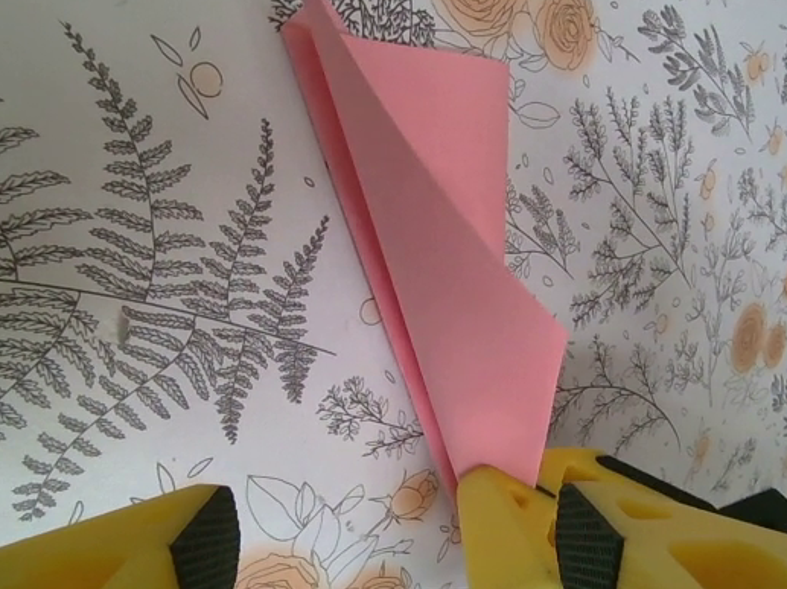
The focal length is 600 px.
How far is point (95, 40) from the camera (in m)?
0.115
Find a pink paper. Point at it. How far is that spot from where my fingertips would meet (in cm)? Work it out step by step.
Where the fingertips would meet: at (397, 508), depth ≈ 9.4 cm
Pink paper: at (443, 230), depth ≈ 14.2 cm
Ahead = object depth - fingertip depth = 14.2 - 9.4 = 4.8 cm
Right of the fingertips ≈ 1.2 cm
Down from the fingertips ≈ -4.9 cm
Total distance = √(ahead² + right² + down²) = √(4.8² + 1.2² + (-4.9)²) = 7.0 cm
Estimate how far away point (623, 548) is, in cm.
6.9
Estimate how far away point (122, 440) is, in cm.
13.2
